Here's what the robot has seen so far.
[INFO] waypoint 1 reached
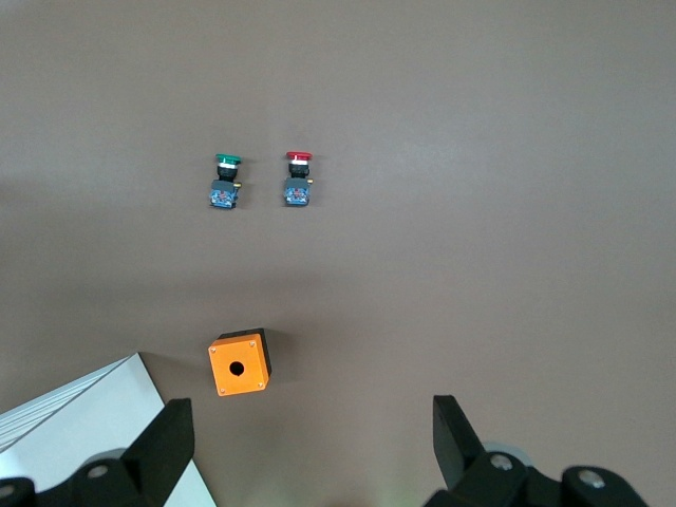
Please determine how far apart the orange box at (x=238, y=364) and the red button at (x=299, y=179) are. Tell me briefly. 12 in
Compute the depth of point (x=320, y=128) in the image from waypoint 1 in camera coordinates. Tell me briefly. Approximately 24 in.
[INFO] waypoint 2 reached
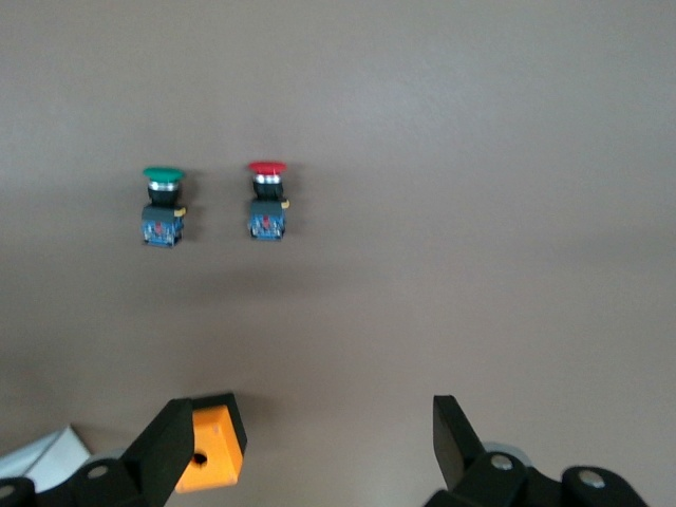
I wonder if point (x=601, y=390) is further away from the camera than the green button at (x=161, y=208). Yes
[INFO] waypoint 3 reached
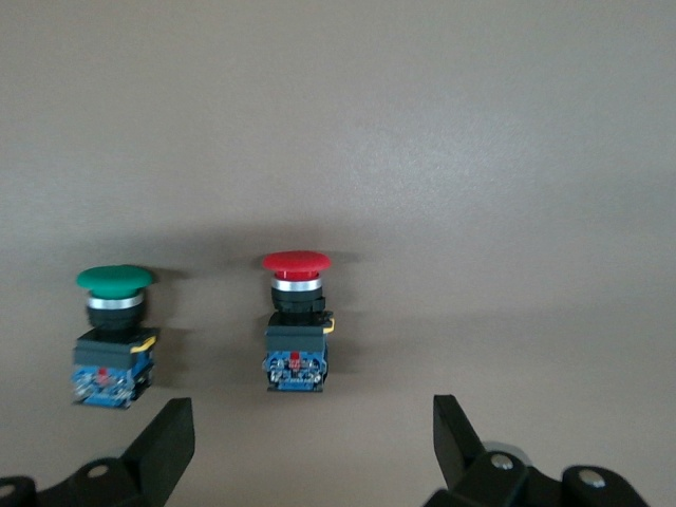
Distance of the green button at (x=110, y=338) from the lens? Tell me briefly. 9 in, roughly.
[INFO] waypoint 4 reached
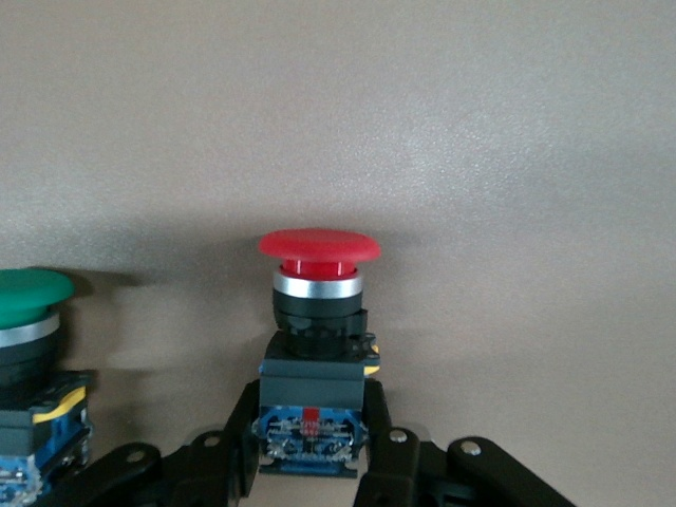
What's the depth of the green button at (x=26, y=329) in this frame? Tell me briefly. 5 in, roughly.
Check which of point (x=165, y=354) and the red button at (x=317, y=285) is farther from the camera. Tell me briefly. It would be point (x=165, y=354).
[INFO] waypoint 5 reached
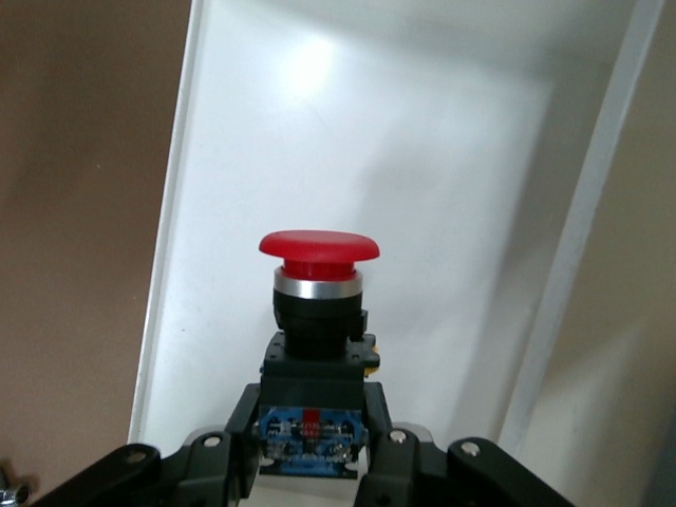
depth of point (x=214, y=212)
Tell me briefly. Around 8 in.
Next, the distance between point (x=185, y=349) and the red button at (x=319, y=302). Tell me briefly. It's about 5 in.
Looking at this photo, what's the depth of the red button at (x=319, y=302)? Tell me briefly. 5 in or so.
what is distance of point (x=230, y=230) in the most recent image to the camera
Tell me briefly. Point (x=230, y=230) in the most recent image sits about 8 in away.
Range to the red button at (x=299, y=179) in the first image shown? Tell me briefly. It's 24 in away.
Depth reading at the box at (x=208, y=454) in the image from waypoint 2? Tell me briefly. It's 18 in away.
